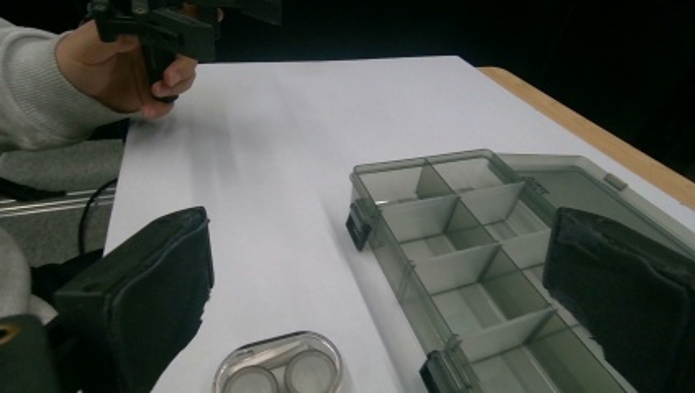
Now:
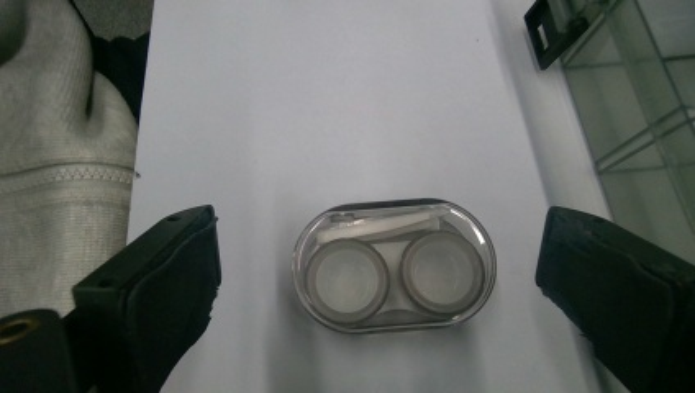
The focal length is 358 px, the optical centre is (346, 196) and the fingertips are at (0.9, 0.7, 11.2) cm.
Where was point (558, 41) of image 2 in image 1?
[361, 236]
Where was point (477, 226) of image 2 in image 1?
[330, 344]
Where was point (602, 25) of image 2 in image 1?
[377, 228]
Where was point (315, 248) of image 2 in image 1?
[228, 376]
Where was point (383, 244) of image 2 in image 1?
[275, 368]
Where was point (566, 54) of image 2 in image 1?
[370, 241]
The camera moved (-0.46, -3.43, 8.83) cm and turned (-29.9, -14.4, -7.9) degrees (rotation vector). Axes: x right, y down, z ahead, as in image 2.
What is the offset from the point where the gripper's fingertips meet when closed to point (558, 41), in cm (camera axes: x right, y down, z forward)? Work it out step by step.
In image 1: (361, 236)
Lens distortion: small
Corrected for the turn = (361, 236) rotated by (29.9, 14.4, 7.9) degrees = (469, 46)
Parallax in x = 469 - 558 = -89 px
Pixels from centre = 469 - 346 = 123 px
Depth = (focal length * move right - pixels from centre * move ahead) / parallax = (358 * (-0.46) - 123 * 8.83) / (-89) = (-164.68 - 1086.09) / (-89) = -1250.77 / (-89) = 14.1 cm
Right of the camera = (x - centre x) * depth / focal length = (558 - 346) * 14.1 / 358 = 8.3 cm
Down from the camera = (y - centre y) * depth / focal length = (41 - 196) * 14.1 / 358 = -6.1 cm
From the fingertips = (right, down, depth) - fingertips = (8.3, -6.1, 14.1) - (0.9, 0.7, 11.2) = (7.4, -6.8, 2.9) cm
Would closing now pinch that exact spot? no
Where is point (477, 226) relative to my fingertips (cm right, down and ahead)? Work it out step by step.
In image 1: (330, 344)
Lens distortion: small
Corrected for the turn = (330, 344) rotated by (29.9, 14.4, 7.9) degrees = (414, 152)
Parallax in y = 152 - 226 = -74 px
Pixels from centre = 152 - 196 = -44 px
Depth = (focal length * move down - pixels from centre * move ahead) / parallax = (358 * (-3.43) - (-44) * 8.83) / (-74) = (-1227.94 - (-388.52)) / (-74) = -839.42 / (-74) = 11.3 cm
Right of the camera = (x - centre x) * depth / focal length = (477 - 346) * 11.3 / 358 = 4.1 cm
Down from the camera = (y - centre y) * depth / focal length = (226 - 196) * 11.3 / 358 = 0.9 cm
From the fingertips = (right, down, depth) - fingertips = (4.1, 0.9, 11.3) - (0.9, 0.7, 11.2) = (3.2, 0.2, 0.1) cm
Would closing now pinch that exact spot? maybe
